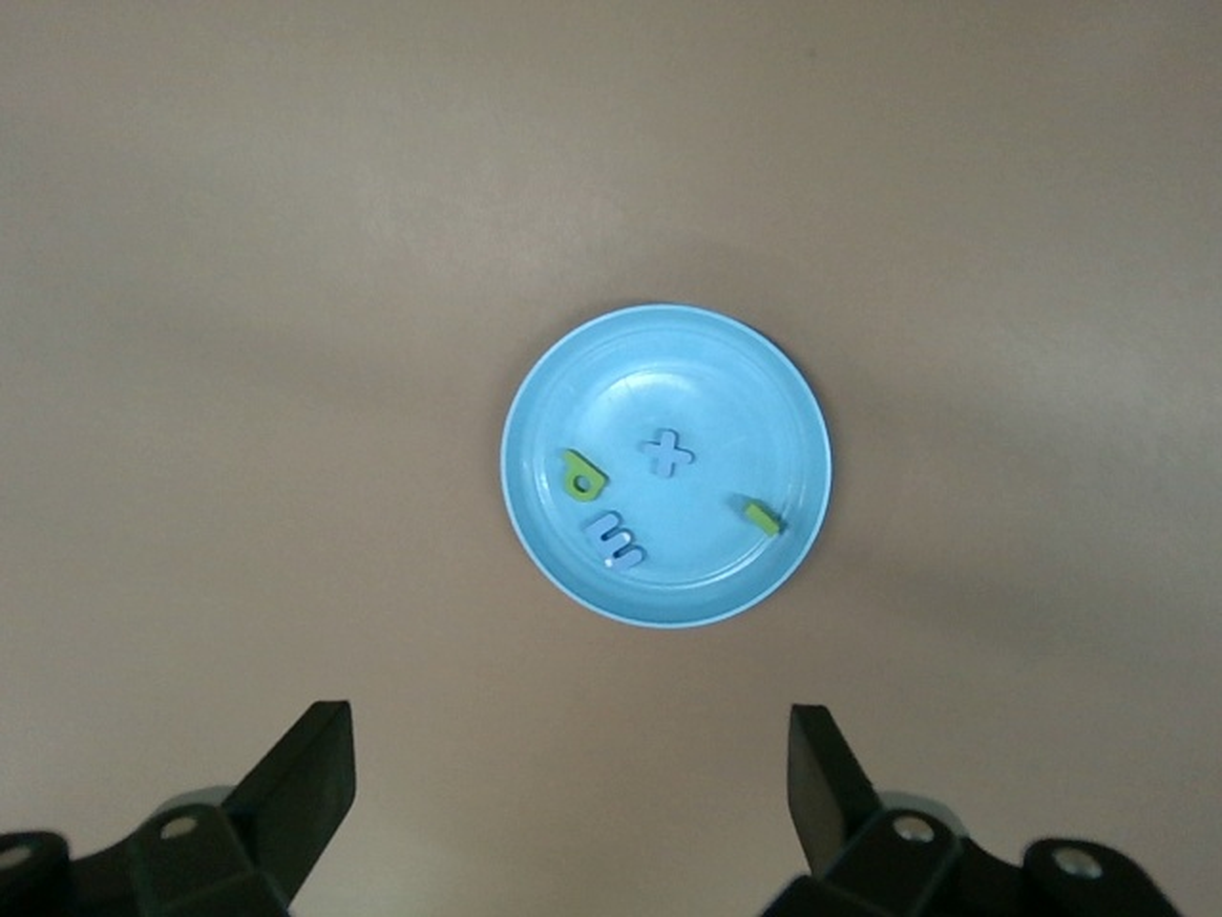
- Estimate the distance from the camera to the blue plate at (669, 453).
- About 46.1 centimeters.
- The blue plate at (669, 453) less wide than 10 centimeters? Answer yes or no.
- no
